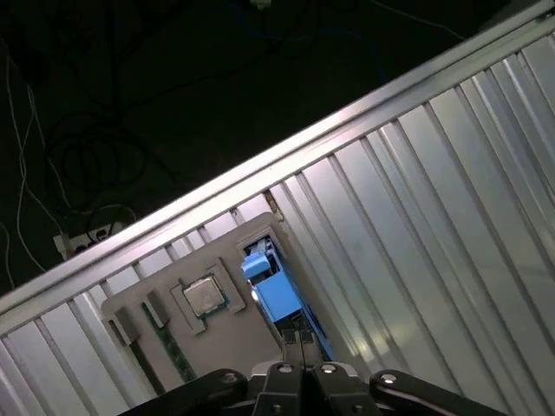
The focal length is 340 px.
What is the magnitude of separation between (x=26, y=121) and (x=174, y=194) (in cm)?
55.8

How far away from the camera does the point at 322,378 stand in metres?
0.11

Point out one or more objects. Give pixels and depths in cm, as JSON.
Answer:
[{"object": "disk", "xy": [270, 291], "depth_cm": 20.9}, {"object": "holder plate", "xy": [165, 334], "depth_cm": 34.1}]

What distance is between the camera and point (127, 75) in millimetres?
1147

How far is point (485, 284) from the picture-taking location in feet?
1.24

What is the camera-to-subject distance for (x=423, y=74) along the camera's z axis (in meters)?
0.37

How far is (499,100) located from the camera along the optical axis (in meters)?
0.37

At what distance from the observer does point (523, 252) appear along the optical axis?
1.242ft

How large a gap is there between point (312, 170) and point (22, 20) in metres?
1.30

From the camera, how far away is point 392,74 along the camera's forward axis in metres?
1.20

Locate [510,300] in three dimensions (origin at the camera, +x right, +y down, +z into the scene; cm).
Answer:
(26.0, 9.8, 37.9)

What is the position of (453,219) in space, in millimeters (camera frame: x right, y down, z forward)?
(193, 8, 374)

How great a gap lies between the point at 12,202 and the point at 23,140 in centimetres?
21.5

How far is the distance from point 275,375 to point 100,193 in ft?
4.03

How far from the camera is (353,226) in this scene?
14.57 inches

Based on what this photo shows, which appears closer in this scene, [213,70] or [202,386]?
[202,386]

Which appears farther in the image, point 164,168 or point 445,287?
point 164,168

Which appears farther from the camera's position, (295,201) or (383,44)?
(383,44)
